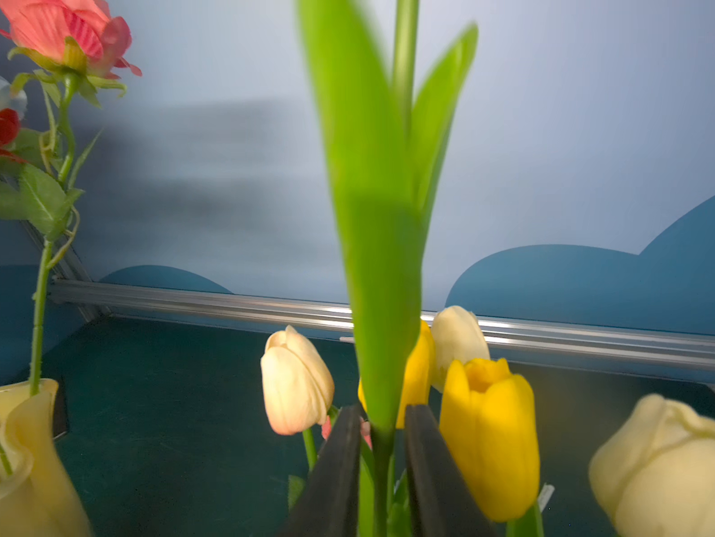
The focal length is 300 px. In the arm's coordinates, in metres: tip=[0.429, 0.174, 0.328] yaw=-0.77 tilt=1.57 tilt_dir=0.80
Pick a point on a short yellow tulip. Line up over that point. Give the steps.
Short yellow tulip: pixel (487, 409)
Where the gripper would land: (376, 427)
Offset right in the picture ≈ 0.036 m
Offset up in the picture ≈ 0.006 m
Picture right, in the arm's axes = (cos(yaw), sin(yaw)) = (cos(-0.77), sin(-0.77)) = (0.718, -0.696)
Picture up, in the arm's axes = (-sin(yaw), cos(yaw)) = (0.696, 0.718)
Move = offset right × picture right + offset up × picture up = 0.036 × (0.718, -0.696) + 0.006 × (0.696, 0.718) = (0.030, -0.021) m
Target = tip + move = (0.429, 0.174) + (0.030, -0.021) = (0.459, 0.153) m
Distance to move = √(0.030² + (-0.021)²) = 0.037 m
Lined up already (within 0.02 m)? 0.037 ≥ 0.02, so no
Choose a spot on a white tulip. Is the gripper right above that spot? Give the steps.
White tulip: pixel (672, 467)
Where the gripper would land: (376, 427)
Offset right in the picture ≈ 0.088 m
Offset up in the picture ≈ -0.008 m
Picture right, in the arm's axes = (cos(yaw), sin(yaw)) = (cos(-0.77), sin(-0.77)) = (0.718, -0.696)
Picture up, in the arm's axes = (-sin(yaw), cos(yaw)) = (0.696, 0.718)
Move = offset right × picture right + offset up × picture up = 0.088 × (0.718, -0.696) + (-0.008) × (0.696, 0.718) = (0.058, -0.067) m
Target = tip + move = (0.429, 0.174) + (0.058, -0.067) = (0.487, 0.107) m
Distance to move = √(0.058² + (-0.067)²) = 0.089 m
Lined up (within 0.02 m)? 0.089 ≥ 0.02, so no
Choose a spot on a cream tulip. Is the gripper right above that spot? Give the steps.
Cream tulip: pixel (295, 373)
Where the gripper would land: (376, 427)
Offset right in the picture ≈ -0.041 m
Offset up in the picture ≈ 0.044 m
Picture right, in the arm's axes = (cos(yaw), sin(yaw)) = (cos(-0.77), sin(-0.77)) = (0.718, -0.696)
Picture up, in the arm's axes = (-sin(yaw), cos(yaw)) = (0.696, 0.718)
Move = offset right × picture right + offset up × picture up = -0.041 × (0.718, -0.696) + 0.044 × (0.696, 0.718) = (0.001, 0.060) m
Target = tip + move = (0.429, 0.174) + (0.001, 0.060) = (0.430, 0.234) m
Distance to move = √(0.001² + 0.060²) = 0.060 m
Lined up (within 0.02 m)? 0.060 ≥ 0.02, so no
